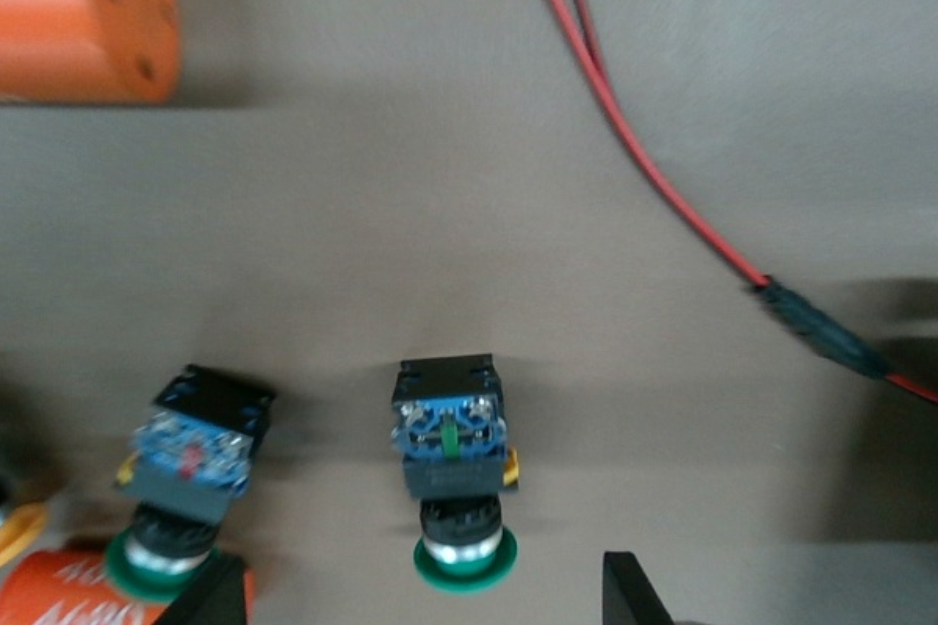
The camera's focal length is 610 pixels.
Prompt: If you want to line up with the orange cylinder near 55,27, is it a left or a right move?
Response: left

